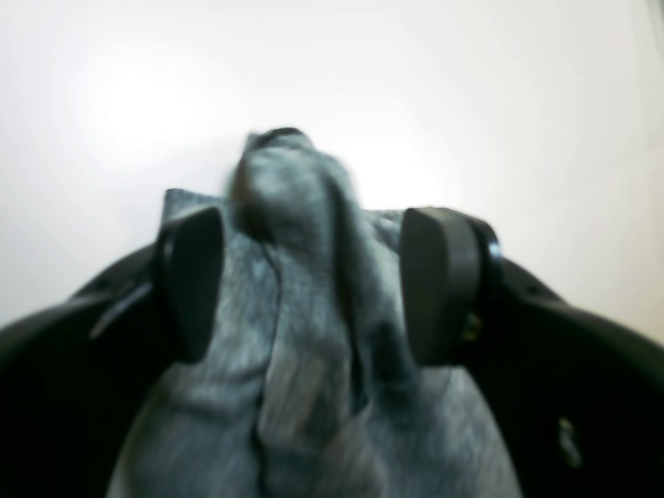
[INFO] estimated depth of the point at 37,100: 5.0 in
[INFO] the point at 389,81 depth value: 8.7 in
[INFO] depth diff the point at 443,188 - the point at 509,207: -1.6 in
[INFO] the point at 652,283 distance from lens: 17.1 in
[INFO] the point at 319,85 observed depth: 7.5 in
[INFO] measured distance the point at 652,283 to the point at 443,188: 13.9 in
